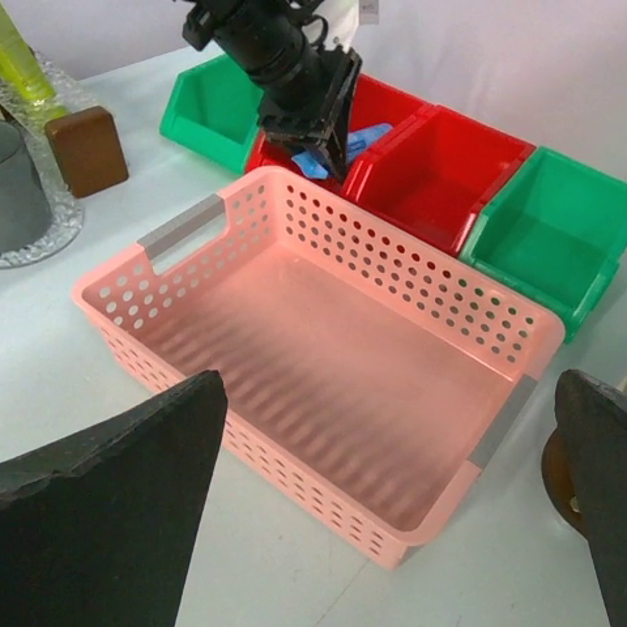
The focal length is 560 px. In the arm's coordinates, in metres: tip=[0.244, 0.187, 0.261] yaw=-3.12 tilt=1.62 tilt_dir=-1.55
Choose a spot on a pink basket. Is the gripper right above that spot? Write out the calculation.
Pink basket: at (375, 349)
Spot straight below the gripper: below the image
Gap right in the image ≈ 0.006 m
Gap up in the image ≈ 0.214 m
Image right, in the arm's axes = (cos(yaw), sin(yaw)) = (cos(-3.12), sin(-3.12)) = (-1.000, -0.022)
Image up, in the arm's axes = (-sin(yaw), cos(yaw)) = (0.022, -1.000)
Move = gap right * image right + gap up * image up = 0.006 * (-1.000, -0.022) + 0.214 * (0.022, -1.000) = (-0.001, -0.214) m
Goal = tip + move = (0.244, 0.187) + (-0.001, -0.214) = (0.243, -0.027) m
Distance to move = sqrt((-0.001)^2 + (-0.214)^2) = 0.214 m
Lined up (within 0.02 m)? 0.214 >= 0.02, so no
